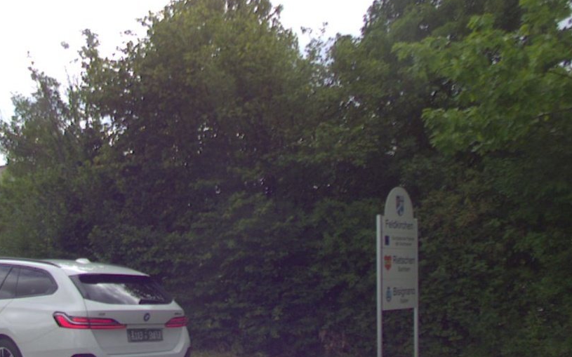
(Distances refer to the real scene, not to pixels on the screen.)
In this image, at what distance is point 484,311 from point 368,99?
4.36 m

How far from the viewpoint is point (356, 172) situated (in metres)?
13.9

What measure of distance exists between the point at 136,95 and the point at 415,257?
16.2 feet

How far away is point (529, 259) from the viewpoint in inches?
419

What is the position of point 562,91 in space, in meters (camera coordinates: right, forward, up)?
(2.92, 8.65, 0.89)

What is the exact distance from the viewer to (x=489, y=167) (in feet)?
36.2

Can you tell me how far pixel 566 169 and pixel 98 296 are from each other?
5978 mm

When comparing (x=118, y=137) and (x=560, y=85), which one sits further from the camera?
(x=118, y=137)

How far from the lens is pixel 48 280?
632 centimetres

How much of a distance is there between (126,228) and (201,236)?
1609mm

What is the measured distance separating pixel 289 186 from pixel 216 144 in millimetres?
1386

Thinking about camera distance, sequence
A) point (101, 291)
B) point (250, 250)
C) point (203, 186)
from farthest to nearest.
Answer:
point (203, 186) > point (250, 250) > point (101, 291)

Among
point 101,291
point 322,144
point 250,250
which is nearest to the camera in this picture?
point 101,291

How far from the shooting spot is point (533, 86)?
853 centimetres

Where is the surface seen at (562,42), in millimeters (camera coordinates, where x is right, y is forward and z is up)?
(2735, 8151, 1322)

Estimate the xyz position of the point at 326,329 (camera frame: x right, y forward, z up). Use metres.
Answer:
(0.61, 11.31, -2.32)

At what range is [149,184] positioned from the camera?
39.9 feet

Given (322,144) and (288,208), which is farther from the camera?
(288,208)

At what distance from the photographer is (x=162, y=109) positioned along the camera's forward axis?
37.7 feet

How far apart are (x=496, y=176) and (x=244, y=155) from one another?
374 cm

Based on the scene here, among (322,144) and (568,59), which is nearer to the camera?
(568,59)

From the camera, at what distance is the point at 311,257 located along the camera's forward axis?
1127 cm

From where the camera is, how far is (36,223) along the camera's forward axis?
43.9 ft
